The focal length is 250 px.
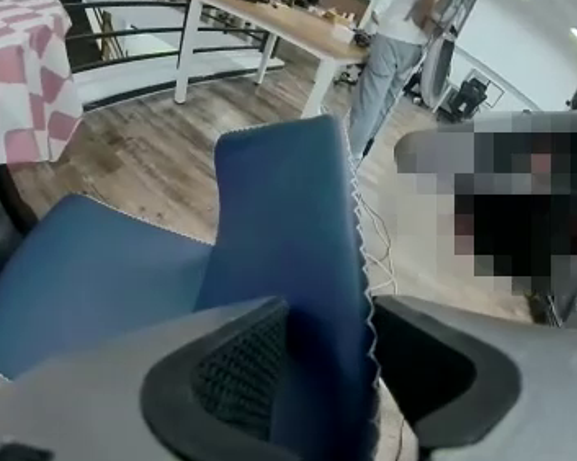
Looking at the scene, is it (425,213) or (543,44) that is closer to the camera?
(425,213)

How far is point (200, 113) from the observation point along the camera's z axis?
4.914ft

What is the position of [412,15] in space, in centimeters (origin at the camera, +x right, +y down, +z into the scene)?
(62.8, -112.3, 87.9)

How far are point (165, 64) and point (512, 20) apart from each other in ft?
19.648

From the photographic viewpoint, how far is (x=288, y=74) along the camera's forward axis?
8.238 feet

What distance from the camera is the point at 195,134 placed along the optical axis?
136.8cm

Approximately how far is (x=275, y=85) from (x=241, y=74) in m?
0.355

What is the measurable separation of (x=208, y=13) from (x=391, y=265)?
147.94 inches

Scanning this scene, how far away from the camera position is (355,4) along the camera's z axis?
148.62 inches

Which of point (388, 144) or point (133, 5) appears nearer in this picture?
point (133, 5)

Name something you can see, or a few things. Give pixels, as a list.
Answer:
- backrest (293, 257)

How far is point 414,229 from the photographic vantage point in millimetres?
1518

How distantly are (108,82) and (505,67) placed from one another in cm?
635.6

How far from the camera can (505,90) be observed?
133.22 inches

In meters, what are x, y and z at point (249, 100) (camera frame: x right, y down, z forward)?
(-0.346, -1.033, 1.822)

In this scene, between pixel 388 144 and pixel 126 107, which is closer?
pixel 126 107

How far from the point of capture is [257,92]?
1.955m

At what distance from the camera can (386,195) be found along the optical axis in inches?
65.02
